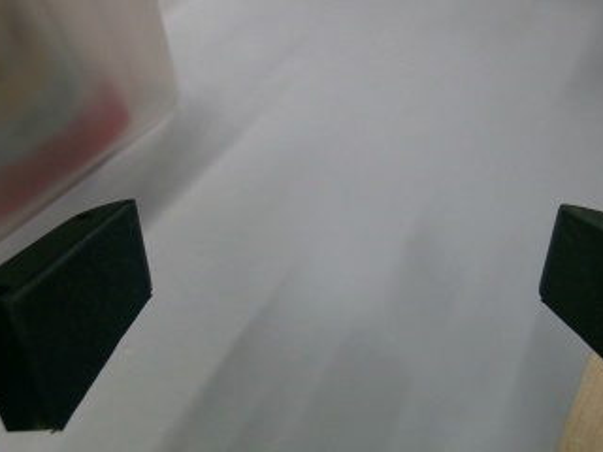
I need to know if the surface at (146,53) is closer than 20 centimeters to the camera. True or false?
true
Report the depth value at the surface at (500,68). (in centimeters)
19.9 centimeters
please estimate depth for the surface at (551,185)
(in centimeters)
16.1 centimeters
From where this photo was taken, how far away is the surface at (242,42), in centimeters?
21.9 centimeters
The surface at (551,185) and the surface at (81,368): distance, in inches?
6.7 inches
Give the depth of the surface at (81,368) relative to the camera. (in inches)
2.9 inches
